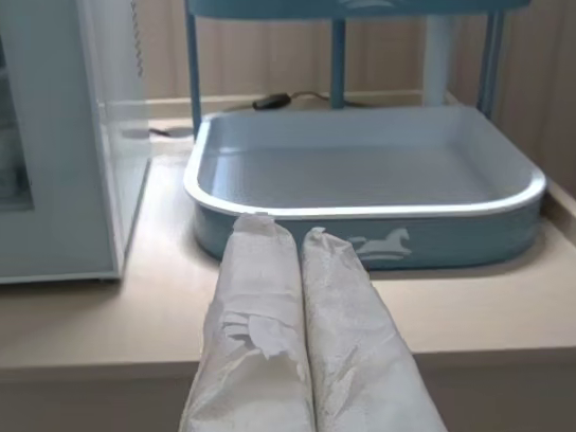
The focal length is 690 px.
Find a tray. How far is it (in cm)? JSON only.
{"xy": [406, 177], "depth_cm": 80.3}
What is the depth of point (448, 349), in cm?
50.7
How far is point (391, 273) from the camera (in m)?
0.610
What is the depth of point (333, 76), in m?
0.875
